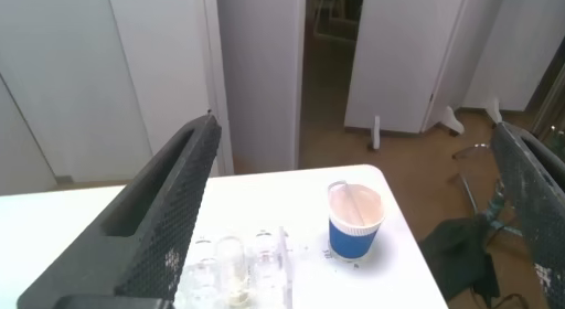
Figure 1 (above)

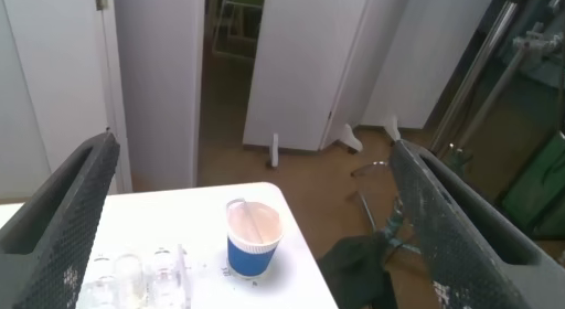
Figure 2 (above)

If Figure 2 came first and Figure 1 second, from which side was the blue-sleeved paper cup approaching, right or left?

left

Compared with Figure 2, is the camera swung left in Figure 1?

yes

